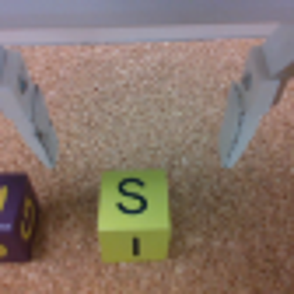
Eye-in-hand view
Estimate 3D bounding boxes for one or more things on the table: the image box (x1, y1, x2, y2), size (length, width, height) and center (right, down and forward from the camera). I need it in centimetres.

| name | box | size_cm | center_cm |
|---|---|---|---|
| yellow-green letter cube | [98, 172, 172, 262] | [3.5, 3.4, 3.5] | [-0.6, 3.8, 19.3] |

